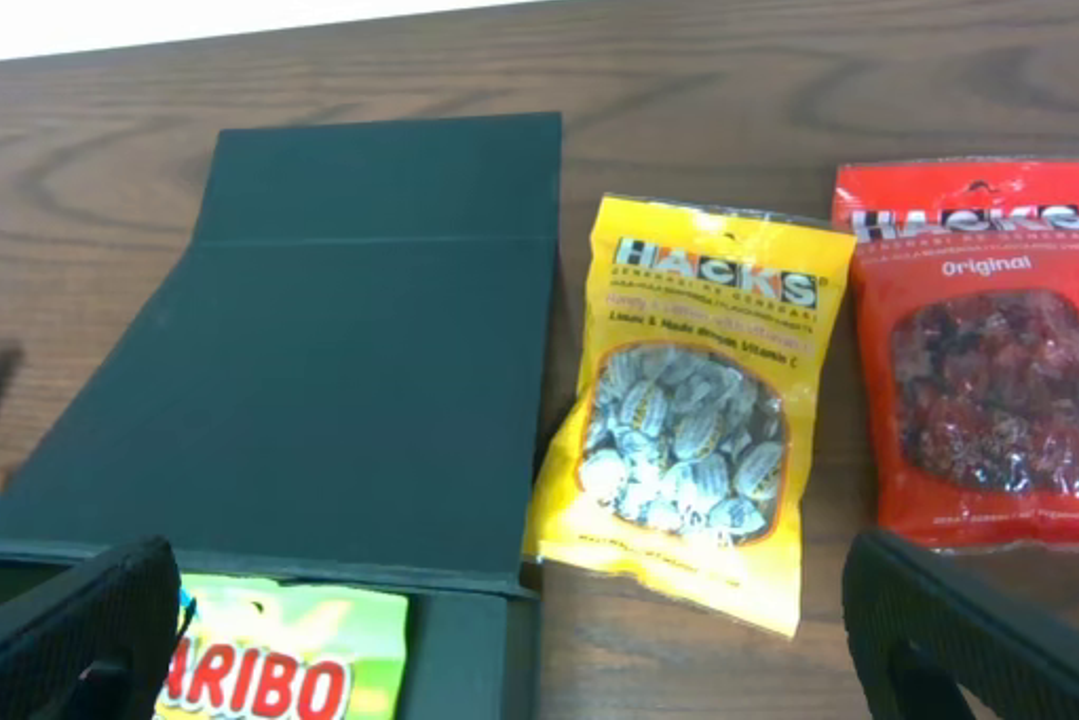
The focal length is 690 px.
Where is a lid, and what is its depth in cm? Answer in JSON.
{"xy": [292, 431], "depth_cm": 26.3}
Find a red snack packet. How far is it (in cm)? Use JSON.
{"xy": [1025, 452], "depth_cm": 24.7}
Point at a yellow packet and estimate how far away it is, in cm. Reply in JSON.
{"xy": [678, 463], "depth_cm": 27.0}
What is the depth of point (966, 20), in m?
0.351
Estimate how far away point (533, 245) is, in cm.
33.5
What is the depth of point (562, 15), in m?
0.394
